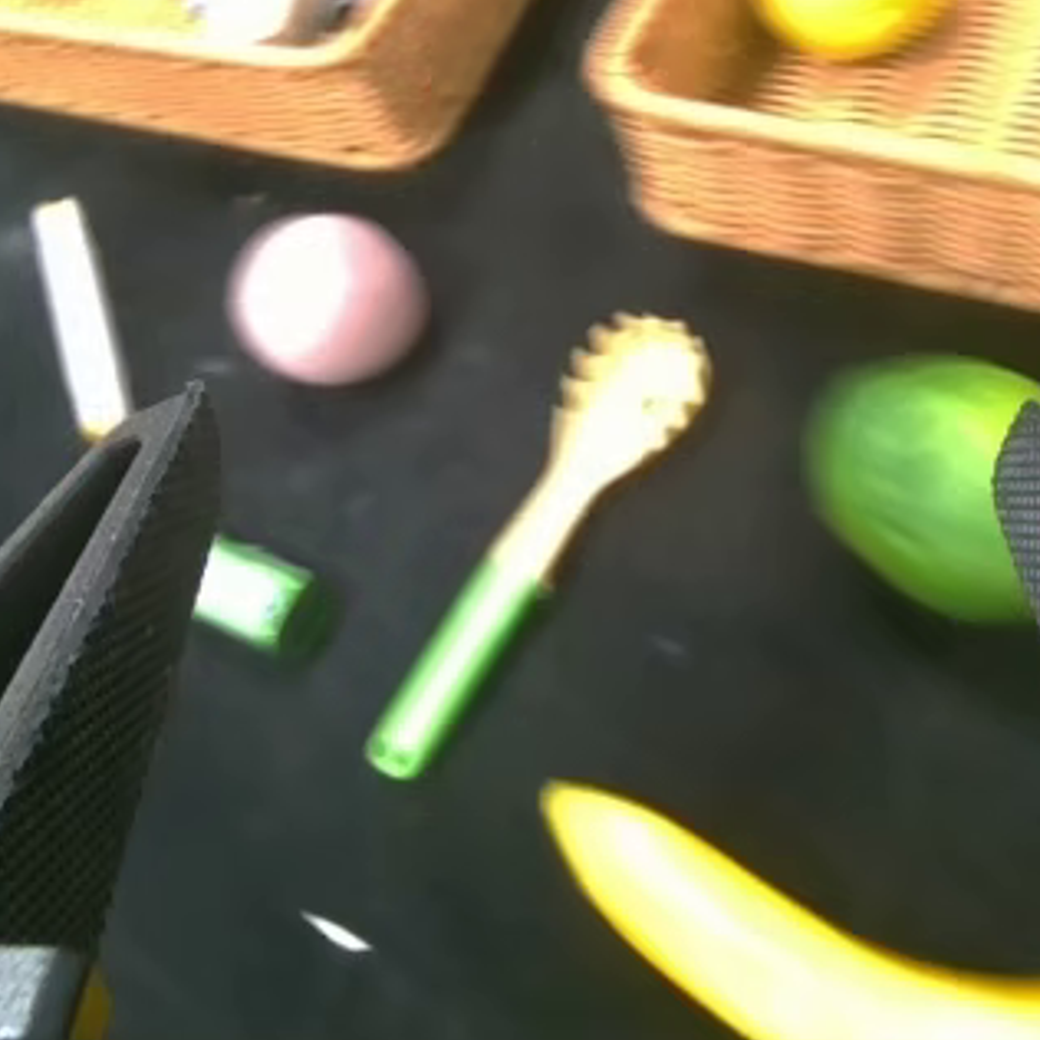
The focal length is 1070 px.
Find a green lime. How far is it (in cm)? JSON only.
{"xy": [913, 419], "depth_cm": 27.8}
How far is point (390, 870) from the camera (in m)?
0.333
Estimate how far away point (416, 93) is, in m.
0.444
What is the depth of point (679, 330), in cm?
37.3
